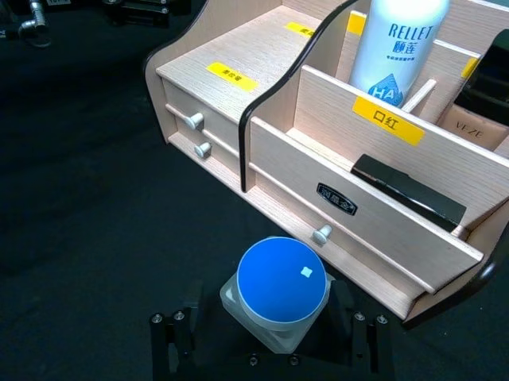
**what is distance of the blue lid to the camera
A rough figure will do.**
187 mm.

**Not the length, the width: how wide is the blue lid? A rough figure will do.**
52 mm.

